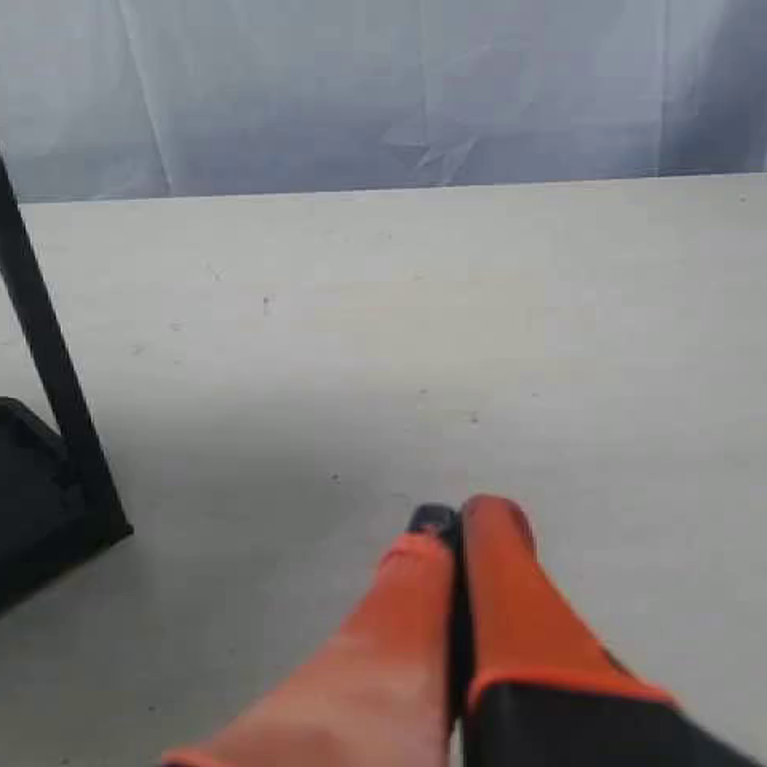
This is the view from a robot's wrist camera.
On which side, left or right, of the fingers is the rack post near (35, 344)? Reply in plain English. Relative to the end effector, the rack post near (35, 344) falls on the left.
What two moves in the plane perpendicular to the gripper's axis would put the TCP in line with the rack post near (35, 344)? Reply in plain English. Aligning the claw with the rack post near (35, 344) in the gripper's frame takes 14.8 centimetres left and 2.3 centimetres down.
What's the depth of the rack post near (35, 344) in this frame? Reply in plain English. The distance from the camera to the rack post near (35, 344) comes out to 27.8 centimetres.
